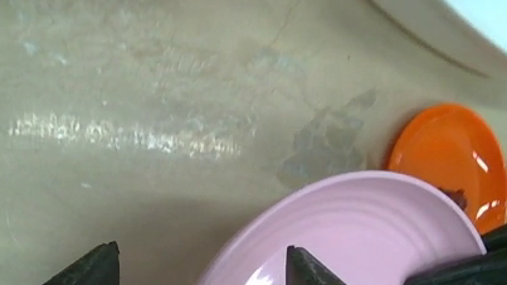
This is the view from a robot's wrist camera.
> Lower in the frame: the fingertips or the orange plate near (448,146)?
the fingertips
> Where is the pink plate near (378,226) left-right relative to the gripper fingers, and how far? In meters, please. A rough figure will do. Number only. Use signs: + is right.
0.08
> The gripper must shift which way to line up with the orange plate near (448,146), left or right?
right
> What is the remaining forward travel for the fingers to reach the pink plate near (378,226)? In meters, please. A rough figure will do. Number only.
0.06
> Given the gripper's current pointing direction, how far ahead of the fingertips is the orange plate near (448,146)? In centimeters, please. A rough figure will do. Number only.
22
